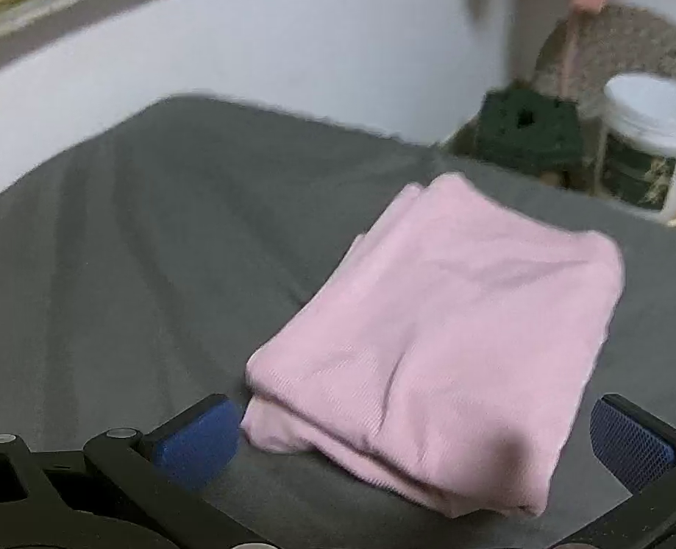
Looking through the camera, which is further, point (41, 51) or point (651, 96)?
point (651, 96)

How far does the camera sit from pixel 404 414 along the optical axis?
222 mm

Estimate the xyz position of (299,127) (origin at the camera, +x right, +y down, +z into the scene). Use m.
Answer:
(-0.035, -0.125, 0.467)

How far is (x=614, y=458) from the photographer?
0.115 m

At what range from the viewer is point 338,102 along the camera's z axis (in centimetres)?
84.8

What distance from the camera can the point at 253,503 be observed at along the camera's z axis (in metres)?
0.225

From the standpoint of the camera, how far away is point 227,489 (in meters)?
0.232

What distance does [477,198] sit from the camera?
30.7 centimetres

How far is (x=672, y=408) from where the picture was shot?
0.759 feet

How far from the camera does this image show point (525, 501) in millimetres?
194

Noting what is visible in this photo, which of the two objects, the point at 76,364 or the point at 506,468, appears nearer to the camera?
the point at 506,468

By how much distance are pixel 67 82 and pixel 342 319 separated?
40.7 cm

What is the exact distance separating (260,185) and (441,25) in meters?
0.788

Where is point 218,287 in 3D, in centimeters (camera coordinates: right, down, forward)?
(-7.2, 0.8, 32.8)

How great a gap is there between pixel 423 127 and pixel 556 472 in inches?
38.04

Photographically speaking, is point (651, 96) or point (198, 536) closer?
point (198, 536)

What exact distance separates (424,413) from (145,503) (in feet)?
0.526

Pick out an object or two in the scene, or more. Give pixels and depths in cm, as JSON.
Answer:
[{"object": "grey bed", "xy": [85, 272], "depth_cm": 35.0}, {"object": "pink garment", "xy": [446, 331], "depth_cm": 24.7}]
